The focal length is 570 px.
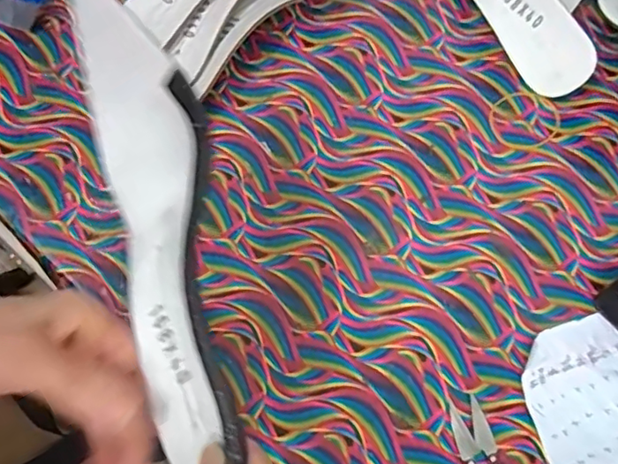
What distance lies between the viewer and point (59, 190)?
43.4 cm

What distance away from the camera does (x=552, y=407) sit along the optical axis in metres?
0.417

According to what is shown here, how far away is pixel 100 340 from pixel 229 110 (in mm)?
245

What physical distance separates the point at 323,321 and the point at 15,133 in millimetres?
287

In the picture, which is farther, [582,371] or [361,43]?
[361,43]

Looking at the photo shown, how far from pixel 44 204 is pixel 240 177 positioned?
0.503 ft

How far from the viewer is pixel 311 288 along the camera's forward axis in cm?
43.1

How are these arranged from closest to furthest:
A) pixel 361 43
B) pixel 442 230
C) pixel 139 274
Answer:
pixel 139 274 < pixel 442 230 < pixel 361 43

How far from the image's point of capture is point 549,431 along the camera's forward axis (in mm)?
412

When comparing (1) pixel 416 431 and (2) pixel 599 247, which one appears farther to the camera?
(2) pixel 599 247

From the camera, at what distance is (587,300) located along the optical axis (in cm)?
45.0

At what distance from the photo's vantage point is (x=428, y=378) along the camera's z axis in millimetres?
419

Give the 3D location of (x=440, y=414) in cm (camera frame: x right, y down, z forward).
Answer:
(9.3, 13.1, 41.1)

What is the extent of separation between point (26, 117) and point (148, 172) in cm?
21.2

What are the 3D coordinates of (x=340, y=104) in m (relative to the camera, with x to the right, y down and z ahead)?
(0.025, -0.105, 0.486)

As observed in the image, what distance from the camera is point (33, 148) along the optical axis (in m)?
0.442

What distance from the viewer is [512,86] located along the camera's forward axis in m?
0.509

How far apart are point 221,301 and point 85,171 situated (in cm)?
15.3

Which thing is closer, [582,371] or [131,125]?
[131,125]

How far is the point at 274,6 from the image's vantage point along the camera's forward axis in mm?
472

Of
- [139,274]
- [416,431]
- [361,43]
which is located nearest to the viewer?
[139,274]

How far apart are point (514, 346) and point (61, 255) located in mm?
343

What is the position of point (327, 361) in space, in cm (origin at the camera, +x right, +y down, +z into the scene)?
(1.2, 9.5, 41.3)
